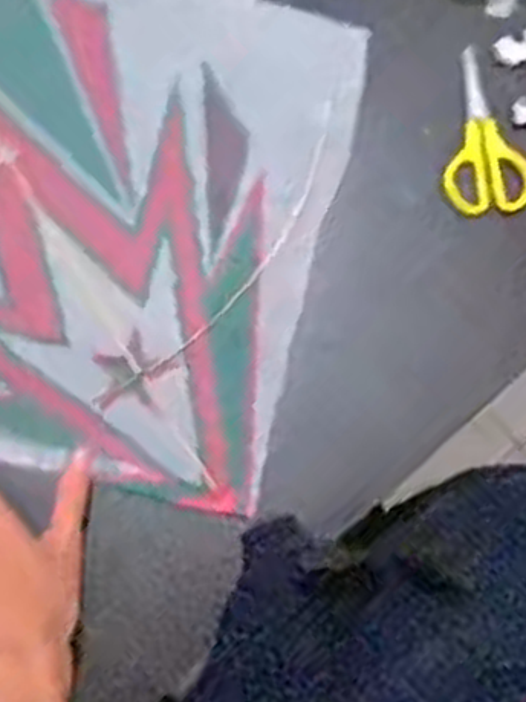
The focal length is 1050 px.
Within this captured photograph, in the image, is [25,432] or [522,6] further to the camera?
[522,6]

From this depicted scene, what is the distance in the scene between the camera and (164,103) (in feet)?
2.23

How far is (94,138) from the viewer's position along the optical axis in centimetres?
67.4

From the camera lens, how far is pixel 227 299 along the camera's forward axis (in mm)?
672

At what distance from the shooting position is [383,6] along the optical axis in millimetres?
695

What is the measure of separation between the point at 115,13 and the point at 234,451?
0.30m

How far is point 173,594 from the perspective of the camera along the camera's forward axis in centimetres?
60.6

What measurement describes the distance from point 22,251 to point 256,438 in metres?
0.19

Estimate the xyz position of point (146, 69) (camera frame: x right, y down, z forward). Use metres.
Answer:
(-0.077, -0.186, 0.681)

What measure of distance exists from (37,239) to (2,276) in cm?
3.3

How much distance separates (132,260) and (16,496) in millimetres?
164

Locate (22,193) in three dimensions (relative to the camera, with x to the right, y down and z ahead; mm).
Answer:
(-155, -101, 663)

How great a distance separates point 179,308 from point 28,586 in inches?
8.03

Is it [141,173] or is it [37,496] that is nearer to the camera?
[37,496]

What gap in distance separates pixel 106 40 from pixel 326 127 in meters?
0.16

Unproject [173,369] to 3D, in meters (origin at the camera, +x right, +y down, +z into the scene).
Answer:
(-0.056, 0.011, 0.658)

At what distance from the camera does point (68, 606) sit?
54.9 centimetres

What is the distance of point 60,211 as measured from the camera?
2.180ft

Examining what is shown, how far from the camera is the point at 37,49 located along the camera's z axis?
67.0 cm

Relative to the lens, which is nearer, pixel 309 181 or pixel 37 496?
pixel 37 496

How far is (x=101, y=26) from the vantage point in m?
0.68
